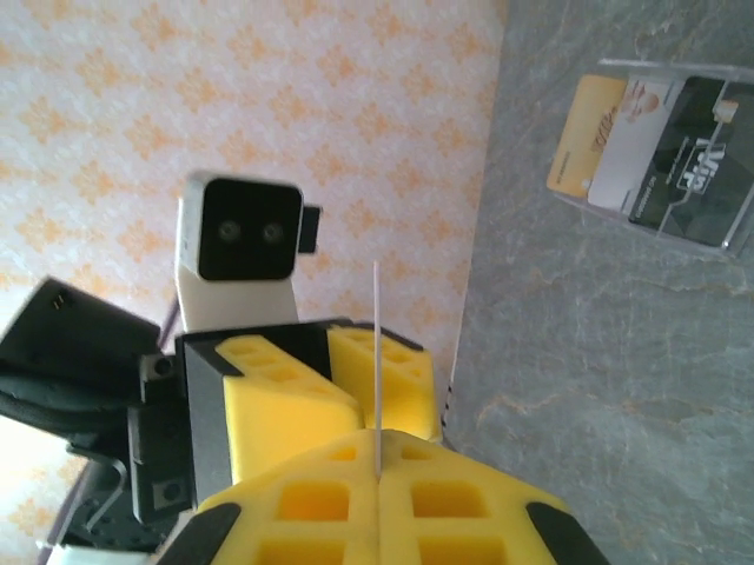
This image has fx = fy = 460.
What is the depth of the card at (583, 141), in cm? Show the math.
Real size ~ 8.5 cm
Endpoints: (566, 193), (604, 77)
Apparent size = sqrt((604 - 566)**2 + (193 - 77)**2) = 122 px
Depth = focal length * real size / apparent size = 460 * 8.5 / 122 = 32.0 cm
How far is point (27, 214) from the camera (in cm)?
60.6
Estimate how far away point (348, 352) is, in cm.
17.0
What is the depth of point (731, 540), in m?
0.272
